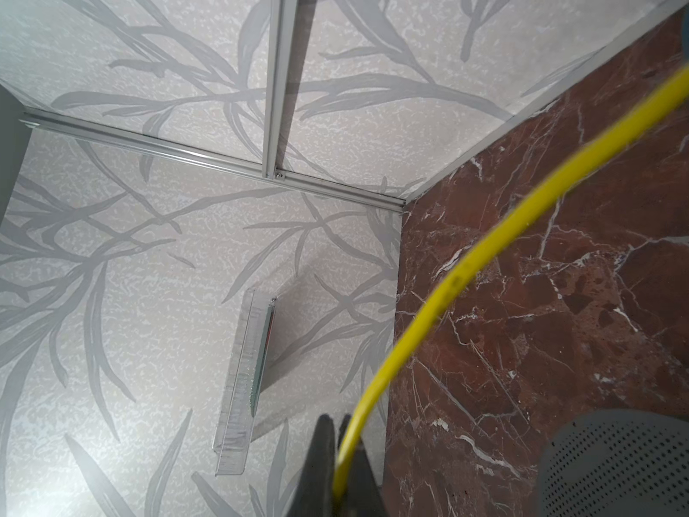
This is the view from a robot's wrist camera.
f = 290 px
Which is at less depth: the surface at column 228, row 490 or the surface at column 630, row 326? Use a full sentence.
Between the surface at column 228, row 490 and the surface at column 630, row 326, the lens is nearest to the surface at column 630, row 326.
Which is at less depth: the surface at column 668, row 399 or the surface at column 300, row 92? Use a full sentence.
Between the surface at column 668, row 399 and the surface at column 300, row 92, the lens is nearest to the surface at column 668, row 399.
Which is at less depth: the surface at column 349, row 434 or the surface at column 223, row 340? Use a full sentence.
Between the surface at column 349, row 434 and the surface at column 223, row 340, the lens is nearest to the surface at column 349, row 434.
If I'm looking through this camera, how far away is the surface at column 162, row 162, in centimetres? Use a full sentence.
The z-distance from the camera to the surface at column 162, row 162 is 72.6 cm.
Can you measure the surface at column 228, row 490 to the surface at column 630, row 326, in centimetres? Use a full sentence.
The direct distance between the surface at column 228, row 490 and the surface at column 630, row 326 works out to 80.0 cm.
